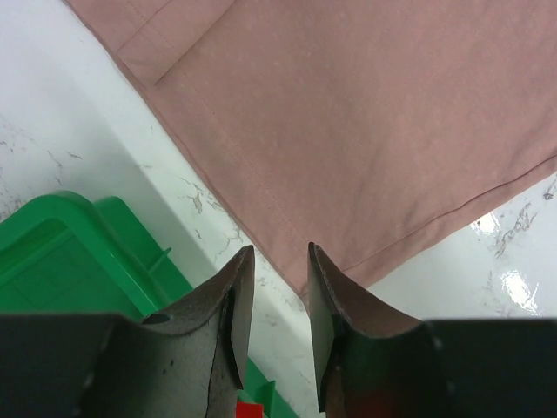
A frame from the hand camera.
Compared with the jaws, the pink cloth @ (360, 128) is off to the right.
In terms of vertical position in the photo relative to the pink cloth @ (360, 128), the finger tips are further down.
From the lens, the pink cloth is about 8.1 inches away.
